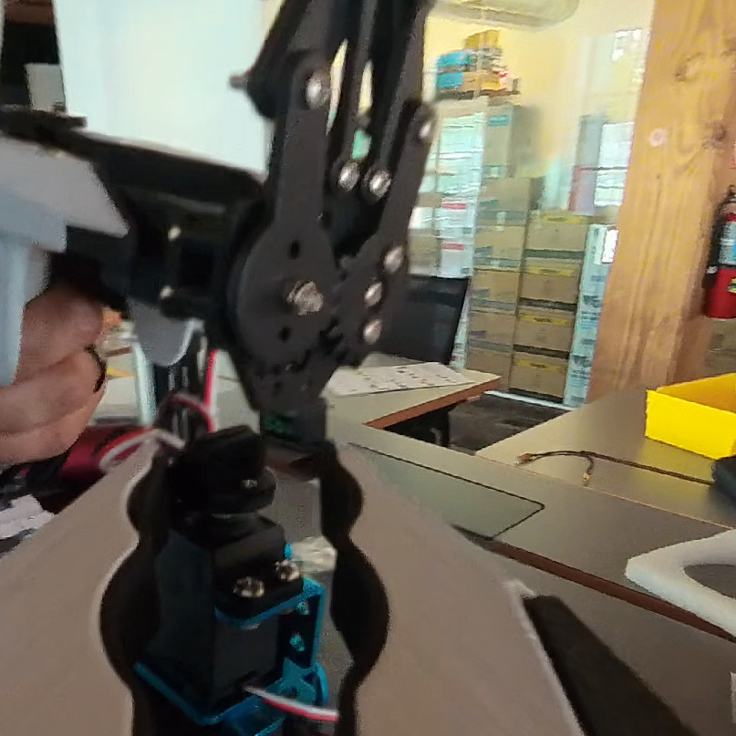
How far back from the lens is the spot at pixel (621, 419)?
Options: 184.3 cm | 127.5 cm | 384.9 cm | 266.3 cm
Answer:
184.3 cm
farther from camera: the spot at pixel (717, 452) or the spot at pixel (414, 709)?
Options: the spot at pixel (717, 452) | the spot at pixel (414, 709)
Answer:
the spot at pixel (717, 452)
Estimate how far from the lens the spot at pixel (410, 171) is.
Options: 8.2 cm | 15.5 cm
Answer:
15.5 cm
What distance separates the spot at pixel (575, 226) from the spot at pixel (410, 171)?
Options: 462.7 cm | 260.8 cm
Answer:
462.7 cm
